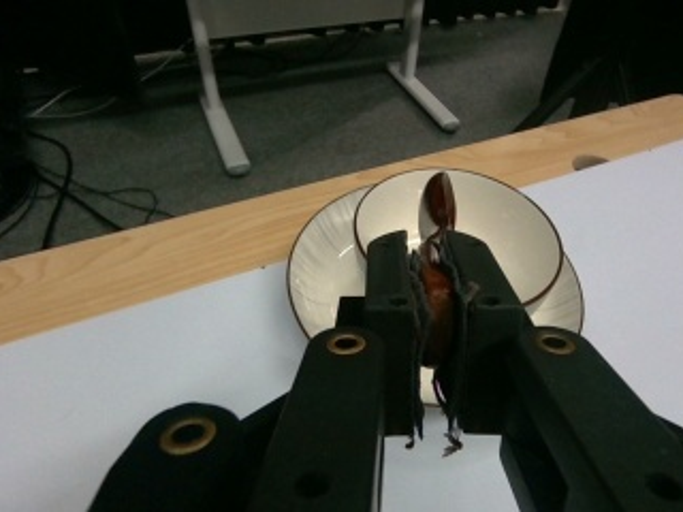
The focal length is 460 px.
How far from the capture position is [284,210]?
1.301 feet

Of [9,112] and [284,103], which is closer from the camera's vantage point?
[9,112]

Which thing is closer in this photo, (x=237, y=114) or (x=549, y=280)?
(x=549, y=280)

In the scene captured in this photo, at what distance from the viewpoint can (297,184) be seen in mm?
1383

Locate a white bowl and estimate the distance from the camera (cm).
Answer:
(494, 218), 28.0 cm

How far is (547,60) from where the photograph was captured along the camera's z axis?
6.521 feet

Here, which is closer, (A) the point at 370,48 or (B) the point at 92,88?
(B) the point at 92,88

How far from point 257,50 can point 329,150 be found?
78.3 centimetres

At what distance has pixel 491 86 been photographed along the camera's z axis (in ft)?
5.928

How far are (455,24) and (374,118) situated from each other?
38.61 inches

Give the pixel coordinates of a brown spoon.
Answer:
(438, 214)

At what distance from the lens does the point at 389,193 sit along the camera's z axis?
0.277m

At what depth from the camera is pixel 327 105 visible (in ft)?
5.563

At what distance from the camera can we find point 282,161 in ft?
4.784

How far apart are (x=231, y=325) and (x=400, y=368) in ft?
0.739

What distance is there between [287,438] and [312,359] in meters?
0.016

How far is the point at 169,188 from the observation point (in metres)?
1.362

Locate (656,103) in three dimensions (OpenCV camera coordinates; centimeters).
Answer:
(39.5, -19.2, 54.6)

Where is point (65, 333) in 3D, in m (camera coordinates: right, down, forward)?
(-0.163, 0.046, 0.287)

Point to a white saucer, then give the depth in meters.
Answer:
[321, 265], 0.304 meters

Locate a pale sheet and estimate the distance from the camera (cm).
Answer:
(120,385), 26.5 cm
